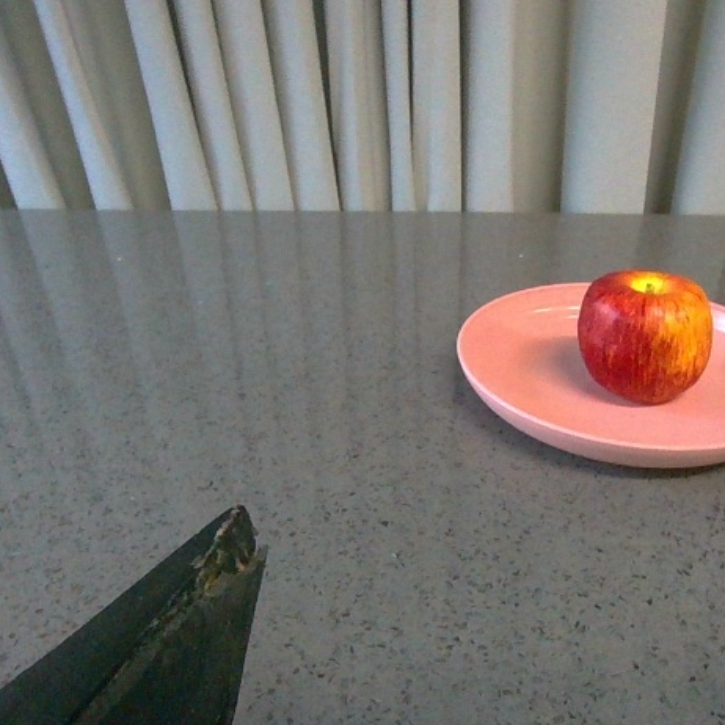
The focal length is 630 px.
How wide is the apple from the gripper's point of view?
68 millimetres

